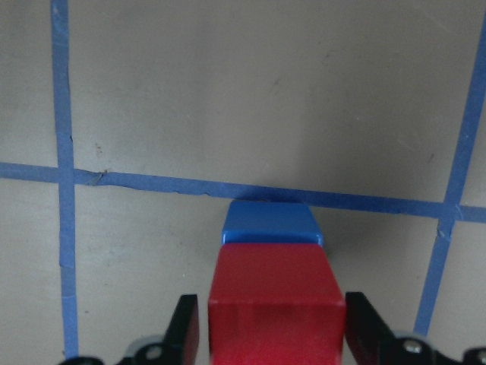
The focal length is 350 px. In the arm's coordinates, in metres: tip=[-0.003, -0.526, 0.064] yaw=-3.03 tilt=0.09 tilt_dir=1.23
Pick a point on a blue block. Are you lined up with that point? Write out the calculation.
Blue block: at (254, 222)
Going straight down, the gripper lands at: (271, 312)
Offset right in the image: about -0.007 m
Offset up in the image: about 0.034 m
Image right, in the arm's axes = (cos(yaw), sin(yaw)) = (cos(-3.03), sin(-3.03)) = (-0.994, -0.111)
Image up, in the arm's axes = (-sin(yaw), cos(yaw)) = (0.111, -0.994)
Move = offset right * image right + offset up * image up = -0.007 * (-0.994, -0.111) + 0.034 * (0.111, -0.994) = (0.011, -0.033) m
Target = tip + move = (-0.003, -0.526) + (0.011, -0.033) = (0.008, -0.559) m
Length of the move = sqrt(0.011^2 + (-0.033)^2) = 0.035 m
Lined up (within 0.02 m)? 0.035 >= 0.02, so no
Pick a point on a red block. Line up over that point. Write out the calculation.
Red block: at (277, 306)
Going straight down, the gripper lands at: (271, 312)
Offset right in the image: about 0.001 m
Offset up in the image: about 0.021 m
Image right, in the arm's axes = (cos(yaw), sin(yaw)) = (cos(-3.03), sin(-3.03)) = (-0.994, -0.111)
Image up, in the arm's axes = (-sin(yaw), cos(yaw)) = (0.111, -0.994)
Move = offset right * image right + offset up * image up = 0.001 * (-0.994, -0.111) + 0.021 * (0.111, -0.994) = (0.001, -0.021) m
Target = tip + move = (-0.003, -0.526) + (0.001, -0.021) = (-0.002, -0.547) m
Length of the move = sqrt(0.001^2 + (-0.021)^2) = 0.021 m
Lined up before moving (within 0.02 m)? 0.021 >= 0.02, so no
